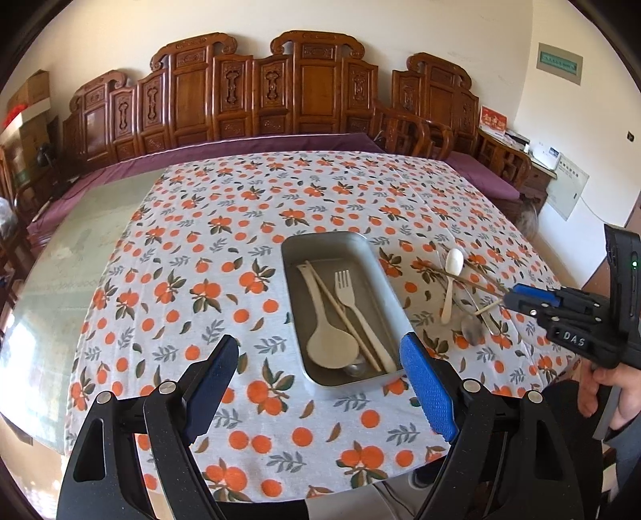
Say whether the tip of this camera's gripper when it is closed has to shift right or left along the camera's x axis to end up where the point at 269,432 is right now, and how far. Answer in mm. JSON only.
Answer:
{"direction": "left", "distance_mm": 51}

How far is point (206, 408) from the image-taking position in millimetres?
77

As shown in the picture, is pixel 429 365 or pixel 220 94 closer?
pixel 429 365

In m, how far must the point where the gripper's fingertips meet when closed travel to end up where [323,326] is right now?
0.16

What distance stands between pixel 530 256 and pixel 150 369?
0.79 meters

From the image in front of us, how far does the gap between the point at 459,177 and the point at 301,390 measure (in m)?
0.83

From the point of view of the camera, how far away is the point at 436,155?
906 mm

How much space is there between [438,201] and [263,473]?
643 millimetres

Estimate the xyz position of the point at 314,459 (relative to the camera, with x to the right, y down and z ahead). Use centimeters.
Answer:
(-0.6, 18.6, 19.2)

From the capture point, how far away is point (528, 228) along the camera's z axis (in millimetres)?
1373

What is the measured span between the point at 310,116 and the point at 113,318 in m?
1.31

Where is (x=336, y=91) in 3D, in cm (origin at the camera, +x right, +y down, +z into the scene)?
(8.9, -99.8, 109.0)

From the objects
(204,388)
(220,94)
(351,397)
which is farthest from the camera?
(220,94)

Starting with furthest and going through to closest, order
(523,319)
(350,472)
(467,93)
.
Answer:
(467,93), (523,319), (350,472)

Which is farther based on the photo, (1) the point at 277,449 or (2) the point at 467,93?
(2) the point at 467,93

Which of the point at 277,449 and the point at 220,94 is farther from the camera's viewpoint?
the point at 220,94

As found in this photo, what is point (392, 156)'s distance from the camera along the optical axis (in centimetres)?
75.4

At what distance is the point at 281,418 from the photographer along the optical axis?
0.22 m

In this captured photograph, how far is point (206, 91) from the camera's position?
3.137 ft

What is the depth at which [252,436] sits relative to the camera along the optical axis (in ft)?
0.67

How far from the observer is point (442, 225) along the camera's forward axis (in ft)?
1.59

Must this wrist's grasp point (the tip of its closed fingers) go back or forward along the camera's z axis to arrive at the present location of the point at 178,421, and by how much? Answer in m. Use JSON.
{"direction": "back", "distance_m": 0.070}

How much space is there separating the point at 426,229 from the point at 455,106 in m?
1.43

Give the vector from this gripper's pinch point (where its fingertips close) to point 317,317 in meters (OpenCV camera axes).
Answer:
(-0.003, 0.019, 0.162)

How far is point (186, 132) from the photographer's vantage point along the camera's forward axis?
1.06m

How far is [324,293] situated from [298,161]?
0.47 metres

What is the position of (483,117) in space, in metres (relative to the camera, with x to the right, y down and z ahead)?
(1.187, -1.125, 1.232)
